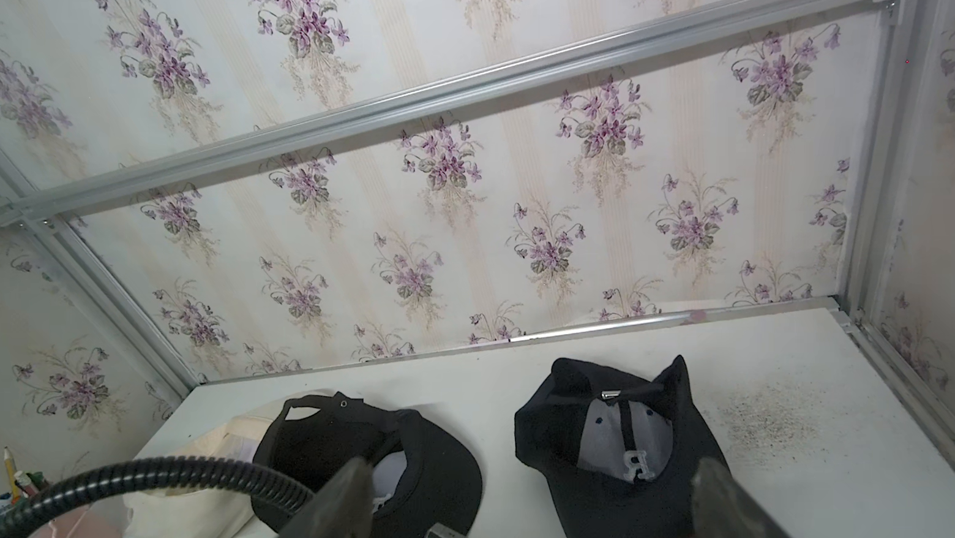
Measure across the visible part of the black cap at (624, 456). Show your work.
True size ≈ 17.3 cm
Edge pixels: (552, 499), (699, 412)
Size in pixels = √((699 - 552)² + (499 - 412)²) = 171 px
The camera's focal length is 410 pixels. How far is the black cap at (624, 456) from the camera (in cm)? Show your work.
Distance = focal length · true size / size in pixels = 410 · 17.3 / 171 = 41.5 cm
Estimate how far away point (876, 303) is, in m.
0.582
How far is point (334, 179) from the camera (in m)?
0.620
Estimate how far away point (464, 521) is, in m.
0.461
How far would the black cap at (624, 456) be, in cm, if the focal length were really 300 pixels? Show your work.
Distance = focal length · true size / size in pixels = 300 · 17.3 / 171 = 30.4 cm
